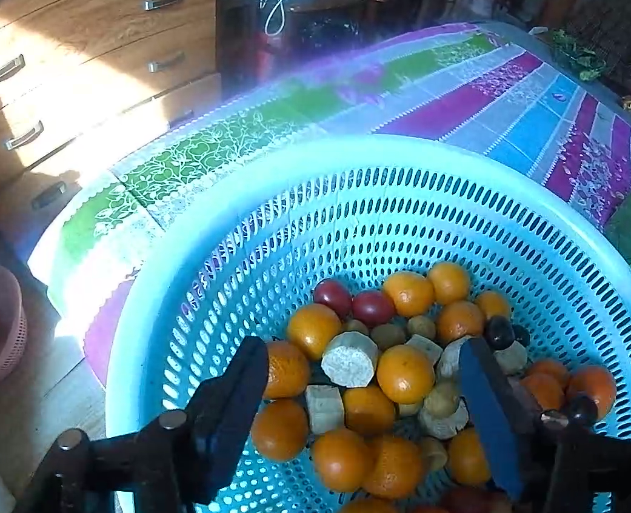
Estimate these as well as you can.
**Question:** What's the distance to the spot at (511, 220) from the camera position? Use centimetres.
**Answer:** 26.6 centimetres

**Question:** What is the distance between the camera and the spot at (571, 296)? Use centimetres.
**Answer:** 25.1 centimetres

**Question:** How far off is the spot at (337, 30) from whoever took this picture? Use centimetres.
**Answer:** 114.6 centimetres

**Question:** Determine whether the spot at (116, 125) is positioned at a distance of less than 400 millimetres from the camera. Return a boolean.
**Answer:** False

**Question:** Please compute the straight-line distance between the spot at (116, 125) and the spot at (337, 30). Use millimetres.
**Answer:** 811 millimetres

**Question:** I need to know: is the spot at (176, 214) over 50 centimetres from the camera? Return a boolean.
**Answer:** False

